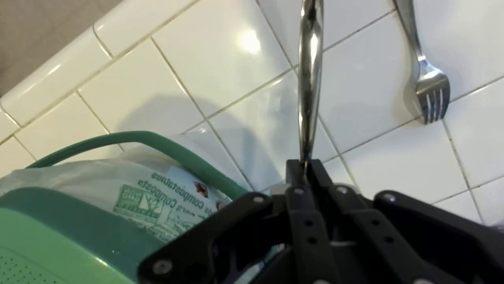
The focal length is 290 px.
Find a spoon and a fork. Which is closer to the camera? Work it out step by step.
Spoon: pixel (310, 79), depth ~ 15.2 cm
Fork: pixel (431, 84), depth ~ 28.7 cm
Comparison: 15.2 < 28.7
Answer: spoon
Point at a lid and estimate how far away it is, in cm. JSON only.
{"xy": [27, 245], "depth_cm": 13.1}
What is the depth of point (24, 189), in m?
0.14
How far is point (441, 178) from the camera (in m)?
0.34
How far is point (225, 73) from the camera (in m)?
0.31
